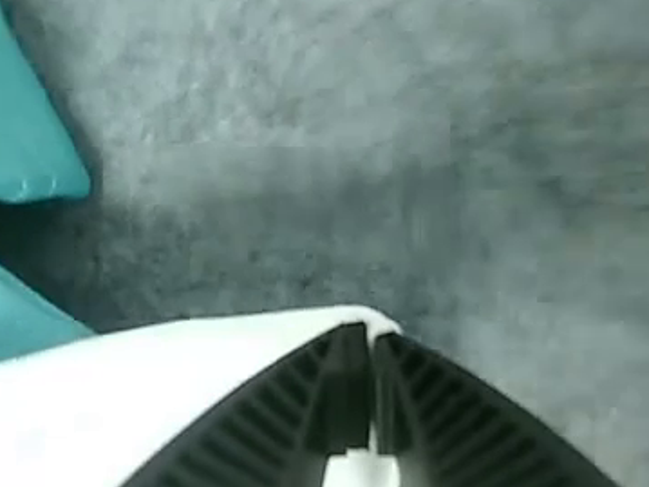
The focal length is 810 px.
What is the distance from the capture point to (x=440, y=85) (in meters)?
0.163

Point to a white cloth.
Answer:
(6, 424)

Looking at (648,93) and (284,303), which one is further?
(284,303)

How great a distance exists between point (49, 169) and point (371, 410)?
0.097 meters

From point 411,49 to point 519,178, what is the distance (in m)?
0.034

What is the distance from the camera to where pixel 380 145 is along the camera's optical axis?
168 millimetres

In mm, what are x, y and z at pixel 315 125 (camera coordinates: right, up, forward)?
(-2, 25, 172)

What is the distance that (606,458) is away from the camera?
0.525ft

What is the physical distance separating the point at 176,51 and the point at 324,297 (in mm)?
62

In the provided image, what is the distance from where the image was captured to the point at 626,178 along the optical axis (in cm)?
15.3

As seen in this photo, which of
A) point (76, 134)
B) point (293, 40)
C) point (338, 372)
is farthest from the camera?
point (76, 134)

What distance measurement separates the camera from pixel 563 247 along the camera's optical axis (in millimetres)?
158

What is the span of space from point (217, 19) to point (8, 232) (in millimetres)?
71

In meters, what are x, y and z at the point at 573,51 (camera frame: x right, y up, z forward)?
(0.048, 0.037, 0.154)

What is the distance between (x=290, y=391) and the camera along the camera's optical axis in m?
0.117

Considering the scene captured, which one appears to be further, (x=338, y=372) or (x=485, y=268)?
(x=485, y=268)

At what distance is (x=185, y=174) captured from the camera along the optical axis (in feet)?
0.602

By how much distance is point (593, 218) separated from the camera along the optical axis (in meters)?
0.156
